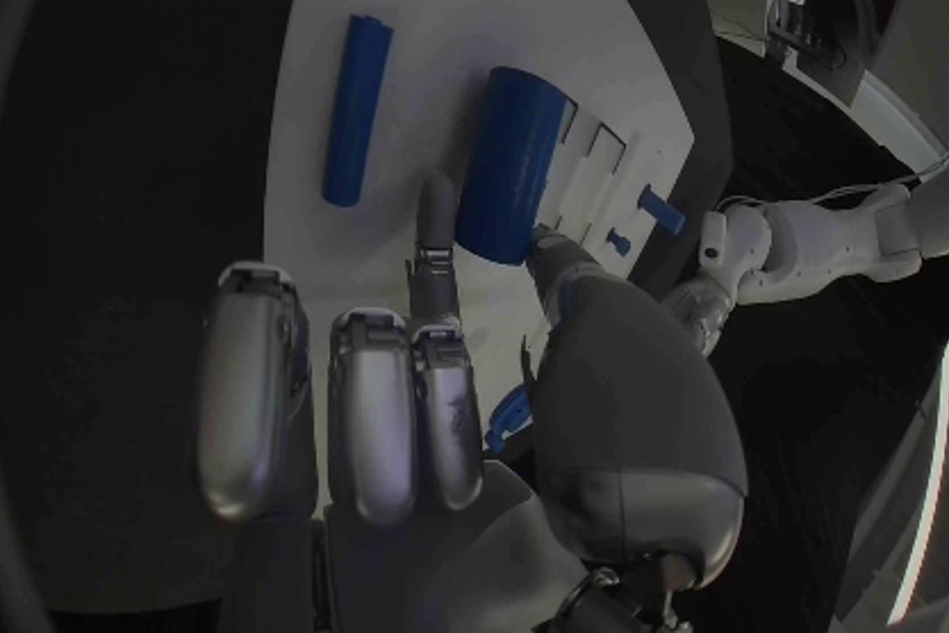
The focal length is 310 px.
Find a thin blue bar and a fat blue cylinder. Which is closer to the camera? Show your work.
Thin blue bar: pixel (358, 110), depth ≈ 8.8 cm
Fat blue cylinder: pixel (510, 158), depth ≈ 10.8 cm
Depths: 8.8 < 10.8
Closer to the camera: thin blue bar
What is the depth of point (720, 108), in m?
0.324
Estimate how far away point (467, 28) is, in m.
0.107
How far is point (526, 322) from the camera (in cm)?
25.1
